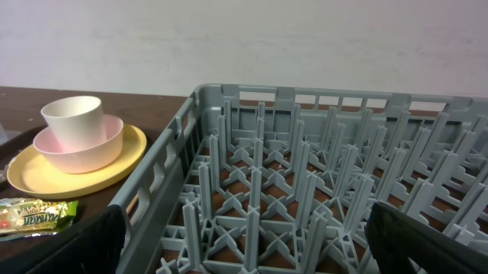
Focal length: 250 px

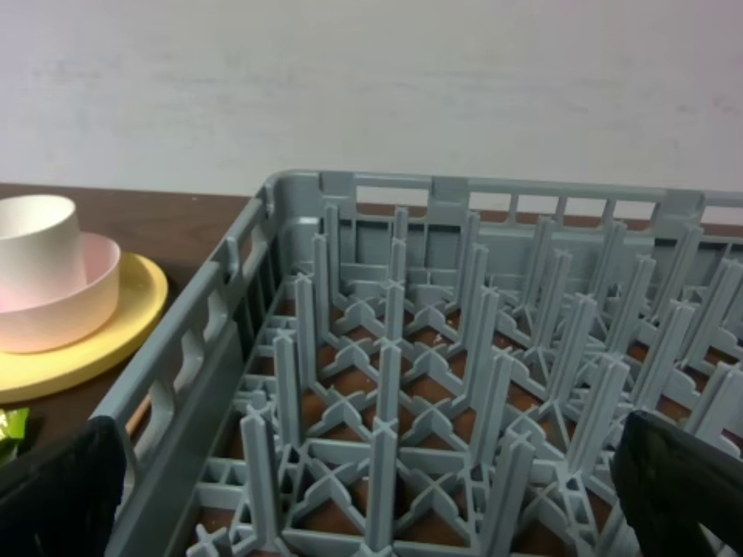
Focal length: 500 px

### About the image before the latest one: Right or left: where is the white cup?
left

